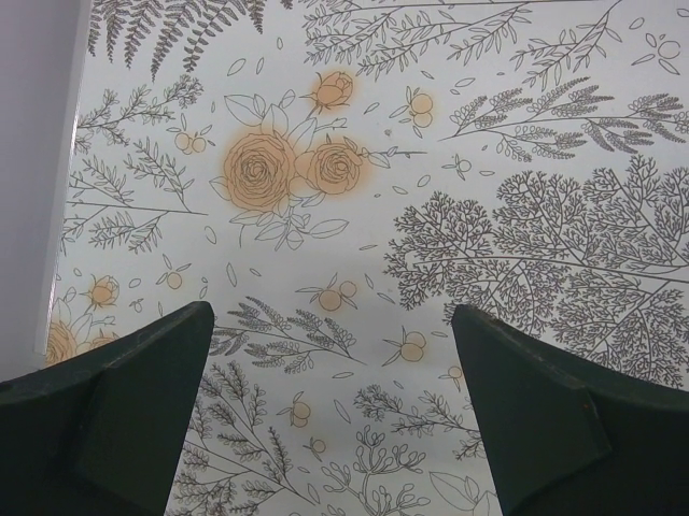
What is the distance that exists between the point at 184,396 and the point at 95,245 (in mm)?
162

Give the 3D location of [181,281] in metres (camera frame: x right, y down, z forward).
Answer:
(-0.086, 0.011, 0.234)

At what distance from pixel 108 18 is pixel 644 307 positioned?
0.317 metres

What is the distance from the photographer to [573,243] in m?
0.191

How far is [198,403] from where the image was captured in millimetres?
234

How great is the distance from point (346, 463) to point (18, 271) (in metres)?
0.243

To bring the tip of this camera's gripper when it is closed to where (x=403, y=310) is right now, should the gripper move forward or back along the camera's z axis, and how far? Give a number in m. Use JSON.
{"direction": "forward", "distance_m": 0.059}

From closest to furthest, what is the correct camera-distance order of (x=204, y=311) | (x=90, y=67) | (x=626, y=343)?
(x=204, y=311)
(x=626, y=343)
(x=90, y=67)

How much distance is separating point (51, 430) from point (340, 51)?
203mm

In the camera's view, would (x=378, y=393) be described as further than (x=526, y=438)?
Yes

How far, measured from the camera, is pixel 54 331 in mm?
253

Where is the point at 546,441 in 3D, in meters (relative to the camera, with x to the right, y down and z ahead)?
(0.043, 0.037, 0.086)

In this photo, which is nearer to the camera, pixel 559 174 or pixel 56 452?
pixel 56 452

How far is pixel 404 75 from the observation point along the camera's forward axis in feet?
0.674

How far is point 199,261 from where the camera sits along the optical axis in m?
0.231

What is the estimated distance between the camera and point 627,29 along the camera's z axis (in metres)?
0.184

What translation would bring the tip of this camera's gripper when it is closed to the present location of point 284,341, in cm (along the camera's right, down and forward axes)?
(-2.6, 2.4, 7.3)

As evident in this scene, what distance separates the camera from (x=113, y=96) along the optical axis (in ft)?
0.790

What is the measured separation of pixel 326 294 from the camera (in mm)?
216

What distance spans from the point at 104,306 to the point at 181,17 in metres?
0.169

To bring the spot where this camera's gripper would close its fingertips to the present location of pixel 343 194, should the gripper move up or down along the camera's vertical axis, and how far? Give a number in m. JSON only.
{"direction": "up", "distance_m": 0.052}

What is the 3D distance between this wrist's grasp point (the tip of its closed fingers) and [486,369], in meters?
0.055

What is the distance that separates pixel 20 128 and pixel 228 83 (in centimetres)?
14.3

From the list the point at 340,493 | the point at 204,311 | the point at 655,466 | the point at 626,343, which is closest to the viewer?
the point at 655,466

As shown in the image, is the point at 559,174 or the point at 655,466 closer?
the point at 655,466

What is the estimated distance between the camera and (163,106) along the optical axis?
0.768ft

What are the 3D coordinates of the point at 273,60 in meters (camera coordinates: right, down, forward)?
(-0.032, -0.105, 0.219)
